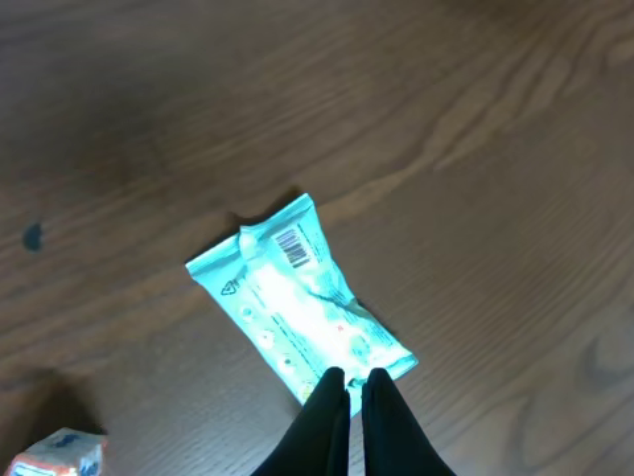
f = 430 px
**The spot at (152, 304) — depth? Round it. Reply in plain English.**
26 cm or so.

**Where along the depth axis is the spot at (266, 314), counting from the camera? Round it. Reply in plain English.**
Around 25 cm.

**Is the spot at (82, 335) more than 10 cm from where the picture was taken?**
yes

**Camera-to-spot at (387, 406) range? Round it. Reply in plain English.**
I'd estimate 7 cm.

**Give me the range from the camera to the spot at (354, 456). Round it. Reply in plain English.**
About 27 cm.

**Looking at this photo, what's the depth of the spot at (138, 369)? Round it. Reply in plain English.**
25 cm or so.

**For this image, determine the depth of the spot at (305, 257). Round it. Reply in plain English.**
26 cm.

